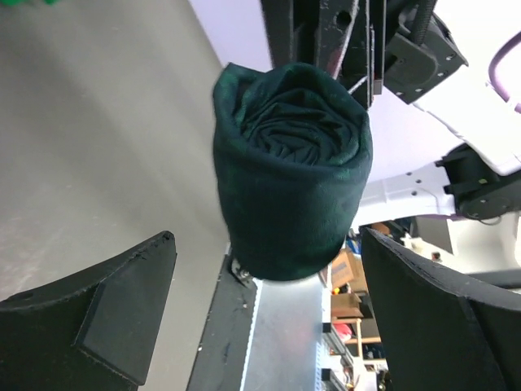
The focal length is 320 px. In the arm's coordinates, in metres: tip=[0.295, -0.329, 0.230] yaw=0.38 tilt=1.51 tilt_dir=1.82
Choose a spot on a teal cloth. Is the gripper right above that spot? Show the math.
Teal cloth: pixel (279, 223)
Where the gripper would land: (12, 291)
Error right in the image: about -0.033 m, after correcting for the viewing angle (in raw pixels, the point is right of the landing spot)
Error up in the image: about -0.014 m, after correcting for the viewing angle (in raw pixels, the point is above the landing spot)
Image right, in the arm's axes = (cos(yaw), sin(yaw)) = (cos(0.38), sin(0.38)) = (0.929, 0.371)
Image up, in the arm's axes = (-sin(yaw), cos(yaw)) = (-0.371, 0.929)
Move = error right * image right + error up * image up = -0.033 * (0.929, 0.371) + (-0.014) * (-0.371, 0.929) = (-0.025, -0.025) m
Goal = tip + move = (0.295, -0.329) + (-0.025, -0.025) = (0.270, -0.354) m
Distance to move = sqrt((-0.025)^2 + (-0.025)^2) = 0.035 m
Lined up (within 0.02 m)? 0.035 >= 0.02, so no
